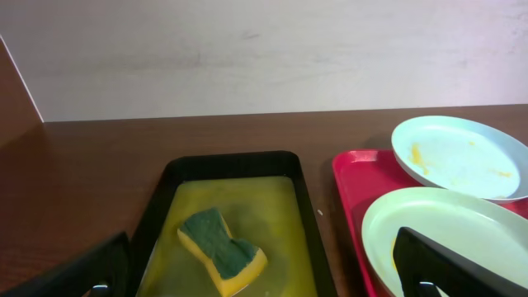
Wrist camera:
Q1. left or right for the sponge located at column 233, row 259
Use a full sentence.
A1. Relative to the end effector, the sponge located at column 233, row 259 falls on the left.

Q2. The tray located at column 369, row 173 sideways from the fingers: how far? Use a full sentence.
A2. The side offset from the fingertips to the tray located at column 369, row 173 works out to 15.8 centimeters to the right.

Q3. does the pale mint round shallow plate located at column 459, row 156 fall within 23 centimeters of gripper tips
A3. No

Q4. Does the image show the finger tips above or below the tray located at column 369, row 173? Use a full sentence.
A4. In the image, the finger tips are below the tray located at column 369, row 173.

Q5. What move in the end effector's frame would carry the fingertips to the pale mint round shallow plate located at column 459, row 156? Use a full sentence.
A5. Move 30.1 centimeters to the right, 11.8 centimeters down and 29.4 centimeters forward.

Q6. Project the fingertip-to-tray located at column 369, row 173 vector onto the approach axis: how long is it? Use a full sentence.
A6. The tray located at column 369, row 173 lies ahead of the gripper tips, along the gripper axis, by 27.6 centimeters.

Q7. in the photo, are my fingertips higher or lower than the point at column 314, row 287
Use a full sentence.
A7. The fingertips are higher in the photo.

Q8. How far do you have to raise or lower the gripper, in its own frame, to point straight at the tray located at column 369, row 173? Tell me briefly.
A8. Go 13.9 centimeters down.

